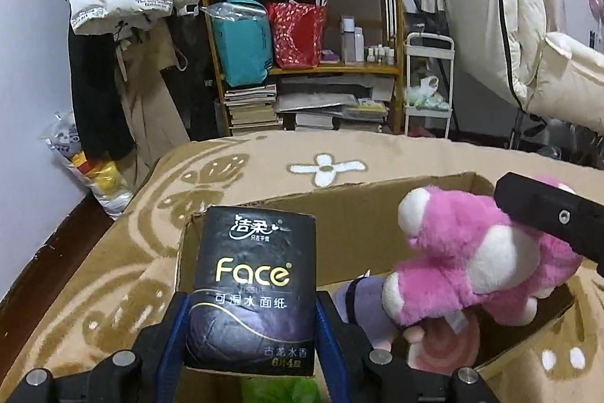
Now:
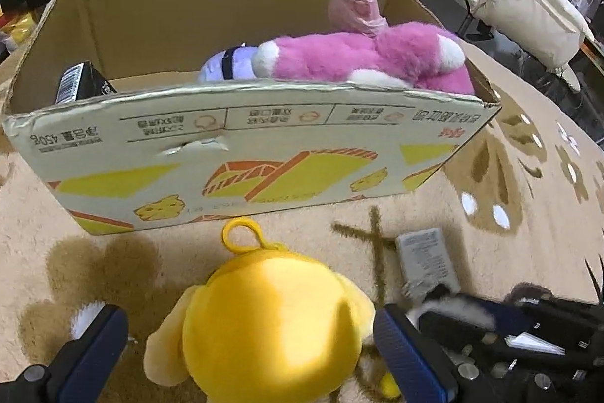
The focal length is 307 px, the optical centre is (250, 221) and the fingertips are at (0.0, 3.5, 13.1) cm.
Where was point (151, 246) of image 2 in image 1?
out of view
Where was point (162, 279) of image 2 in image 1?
out of view
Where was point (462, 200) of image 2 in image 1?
[542, 360]
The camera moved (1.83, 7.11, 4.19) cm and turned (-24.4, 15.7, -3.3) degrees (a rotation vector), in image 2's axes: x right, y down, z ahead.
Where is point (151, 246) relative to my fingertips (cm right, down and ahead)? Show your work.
Match in image 1: out of view, so can't triangulate
Depth by eye ~ 17.6 cm
Right of the camera ~ -5.9 cm
Down from the camera ~ 1.5 cm
From the fingertips = (right, down, depth) - fingertips = (-5.9, 1.5, 17.6) - (0.0, 3.5, 13.1) = (-5.9, -2.0, 4.5) cm
If I closed now, would that point be between the fingertips? no
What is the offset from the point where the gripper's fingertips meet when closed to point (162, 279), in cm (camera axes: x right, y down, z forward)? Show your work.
Match in image 1: out of view, so can't triangulate
Depth by eye ~ 16.8 cm
Right of the camera ~ -5.0 cm
Down from the camera ~ 3.3 cm
From the fingertips = (right, down, depth) - fingertips = (-5.0, 3.3, 16.8) - (0.0, 3.5, 13.1) = (-5.0, -0.2, 3.7) cm
If I closed now, would that point be between the fingertips? no
